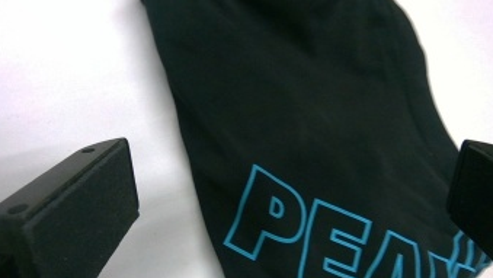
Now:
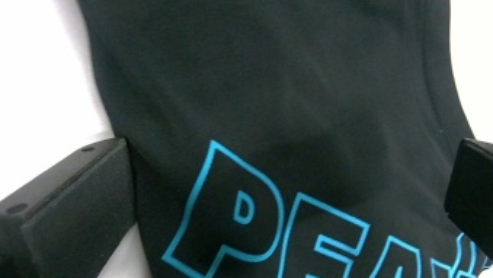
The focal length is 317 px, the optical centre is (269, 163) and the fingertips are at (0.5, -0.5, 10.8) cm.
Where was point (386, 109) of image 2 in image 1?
[379, 139]
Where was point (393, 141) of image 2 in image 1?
[388, 162]
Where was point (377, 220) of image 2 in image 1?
[377, 218]
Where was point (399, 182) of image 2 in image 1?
[395, 192]
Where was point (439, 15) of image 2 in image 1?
[415, 69]
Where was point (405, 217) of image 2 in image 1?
[401, 218]
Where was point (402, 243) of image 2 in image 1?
[400, 237]
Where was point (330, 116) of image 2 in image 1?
[335, 145]
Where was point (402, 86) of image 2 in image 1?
[391, 121]
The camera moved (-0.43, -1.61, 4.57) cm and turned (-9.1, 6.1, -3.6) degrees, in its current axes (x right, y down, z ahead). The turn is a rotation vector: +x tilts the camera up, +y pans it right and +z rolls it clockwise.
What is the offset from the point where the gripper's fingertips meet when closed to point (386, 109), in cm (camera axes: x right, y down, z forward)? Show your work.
Match in image 1: (379, 139)
Lens distortion: small
Without the rotation = (379, 139) rotated by (9.1, -6.1, 3.6) degrees = (347, 95)
Disparity in x = 347 - 386 = -39 px
Pixels from centre = 347 - 269 = 78 px
Depth = (focal length * move right - pixels from centre * move ahead) / disparity = (317 * (-0.43) - 78 * 4.57) / (-39) = (-136.31 - 356.46) / (-39) = -492.77 / (-39) = 12.6 cm
Right of the camera = (x - centre x) * depth / focal length = (386 - 269) * 12.6 / 317 = 4.7 cm
Down from the camera = (y - centre y) * depth / focal length = (109 - 163) * 12.6 / 317 = -2.1 cm
Offset = (right, down, depth) - fingertips = (4.7, -2.1, 12.6) - (0.5, -0.5, 10.8) = (4.2, -1.6, 1.8) cm
Is that point where the fingertips would close? no
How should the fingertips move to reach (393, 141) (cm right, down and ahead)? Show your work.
Match in image 1: (388, 162)
Lens distortion: small
Without the rotation = (388, 162) rotated by (9.1, -6.1, 3.6) degrees = (353, 118)
Disparity in x = 353 - 393 = -40 px
Pixels from centre = 353 - 269 = 84 px
Depth = (focal length * move right - pixels from centre * move ahead) / disparity = (317 * (-0.43) - 84 * 4.57) / (-40) = (-136.31 - 383.88) / (-40) = -520.19 / (-40) = 13.0 cm
Right of the camera = (x - centre x) * depth / focal length = (393 - 269) * 13.0 / 317 = 5.1 cm
Down from the camera = (y - centre y) * depth / focal length = (141 - 163) * 13.0 / 317 = -0.9 cm
Offset = (right, down, depth) - fingertips = (5.1, -0.9, 13.0) - (0.5, -0.5, 10.8) = (4.6, -0.4, 2.2) cm
Is that point where the fingertips would close? no
